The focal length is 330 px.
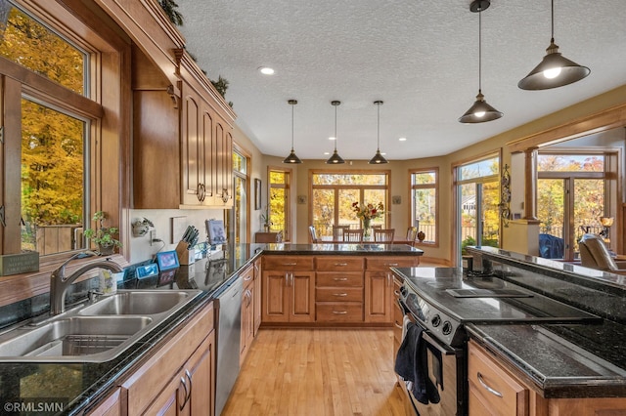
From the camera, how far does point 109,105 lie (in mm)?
2072

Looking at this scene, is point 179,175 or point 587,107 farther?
point 587,107

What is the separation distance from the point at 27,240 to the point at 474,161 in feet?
24.2

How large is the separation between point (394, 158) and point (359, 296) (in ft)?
19.3

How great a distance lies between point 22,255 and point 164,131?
44.3 inches

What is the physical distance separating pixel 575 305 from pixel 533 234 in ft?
14.3

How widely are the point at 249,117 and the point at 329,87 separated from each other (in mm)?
1668

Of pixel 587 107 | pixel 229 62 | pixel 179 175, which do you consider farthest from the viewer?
pixel 587 107

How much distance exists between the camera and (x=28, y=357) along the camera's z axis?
1010 mm

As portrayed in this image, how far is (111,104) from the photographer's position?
207cm

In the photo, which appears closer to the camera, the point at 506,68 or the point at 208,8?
the point at 208,8

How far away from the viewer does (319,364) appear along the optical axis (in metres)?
2.93

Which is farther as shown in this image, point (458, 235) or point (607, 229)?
point (458, 235)

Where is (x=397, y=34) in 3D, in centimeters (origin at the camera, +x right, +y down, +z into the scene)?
(64, -131, 250)

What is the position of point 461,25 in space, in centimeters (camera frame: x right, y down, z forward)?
(106, -131, 238)

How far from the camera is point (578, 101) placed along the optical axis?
4.17 meters

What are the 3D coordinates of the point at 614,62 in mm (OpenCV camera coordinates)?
(2754, -1326, 3033)

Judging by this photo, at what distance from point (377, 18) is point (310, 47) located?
63 cm

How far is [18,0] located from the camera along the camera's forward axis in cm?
149

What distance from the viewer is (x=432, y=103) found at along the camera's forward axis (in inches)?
165

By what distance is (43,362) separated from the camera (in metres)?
0.97

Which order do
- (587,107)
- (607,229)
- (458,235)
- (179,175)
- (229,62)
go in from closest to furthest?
1. (179,175)
2. (229,62)
3. (587,107)
4. (607,229)
5. (458,235)

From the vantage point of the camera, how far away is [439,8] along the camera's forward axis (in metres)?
2.17
